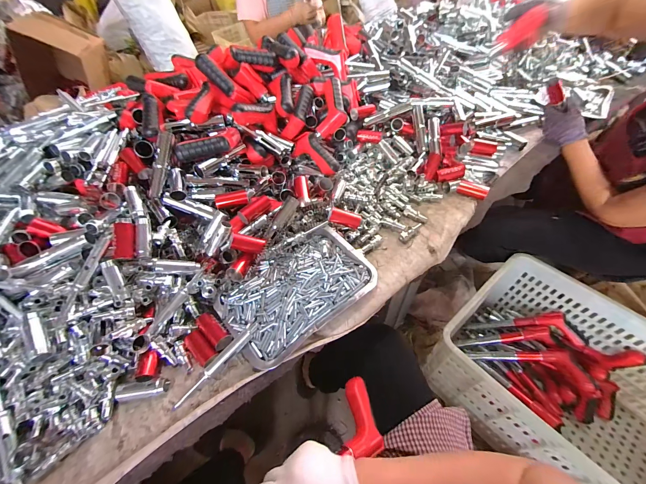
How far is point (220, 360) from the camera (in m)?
0.41
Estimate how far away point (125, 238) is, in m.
0.45
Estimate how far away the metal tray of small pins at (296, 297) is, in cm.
47.7
